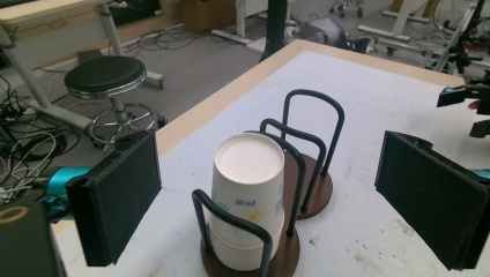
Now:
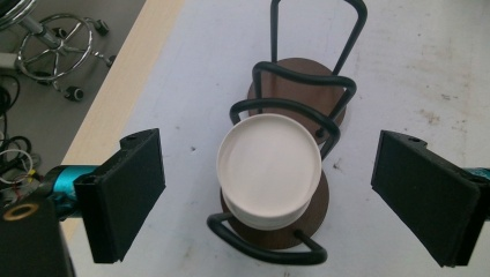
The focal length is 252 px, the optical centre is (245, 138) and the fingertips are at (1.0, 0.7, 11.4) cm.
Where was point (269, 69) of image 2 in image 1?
[273, 124]
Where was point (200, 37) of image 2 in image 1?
[235, 124]
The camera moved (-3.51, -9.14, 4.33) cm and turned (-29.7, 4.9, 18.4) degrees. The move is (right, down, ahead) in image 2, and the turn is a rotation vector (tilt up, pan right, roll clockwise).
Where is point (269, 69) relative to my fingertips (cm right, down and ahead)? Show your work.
Same point in image 1: (273, 124)
Lens distortion: small
With the camera's turn undone = (273, 124) rotated by (29.7, -4.9, -18.4) degrees = (224, -29)
Disparity in y = -29 - 69 = -98 px
Pixels from centre = -29 - 138 = -167 px
Depth = (focal length * move down - pixels from centre * move ahead) / disparity = (252 * (-9.14) - (-167) * 4.33) / (-98) = (-2303.28 - (-723.11)) / (-98) = -1580.17 / (-98) = 16.1 cm
Right of the camera = (x - centre x) * depth / focal length = (269 - 245) * 16.1 / 252 = 1.5 cm
Down from the camera = (y - centre y) * depth / focal length = (69 - 138) * 16.1 / 252 = -4.4 cm
From the fingertips = (right, down, depth) - fingertips = (1.5, -4.4, 16.1) - (1.0, 0.7, 11.4) = (0.5, -5.1, 4.7) cm
If I closed now, would that point be between the fingertips? no
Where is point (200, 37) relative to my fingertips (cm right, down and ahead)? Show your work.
Same point in image 1: (235, 124)
Lens distortion: small
With the camera's turn undone = (235, 124) rotated by (29.7, -4.9, -18.4) degrees = (181, -14)
Disparity in y = -14 - 37 = -51 px
Pixels from centre = -14 - 138 = -152 px
Depth = (focal length * move down - pixels from centre * move ahead) / disparity = (252 * (-9.14) - (-152) * 4.33) / (-51) = (-2303.28 - (-658.16)) / (-51) = -1645.12 / (-51) = 32.3 cm
Right of the camera = (x - centre x) * depth / focal length = (200 - 245) * 32.3 / 252 = -5.8 cm
Down from the camera = (y - centre y) * depth / focal length = (37 - 138) * 32.3 / 252 = -12.9 cm
From the fingertips = (right, down, depth) - fingertips = (-5.8, -12.9, 32.3) - (1.0, 0.7, 11.4) = (-6.8, -13.6, 20.9) cm
If I closed now, would that point be between the fingertips? no
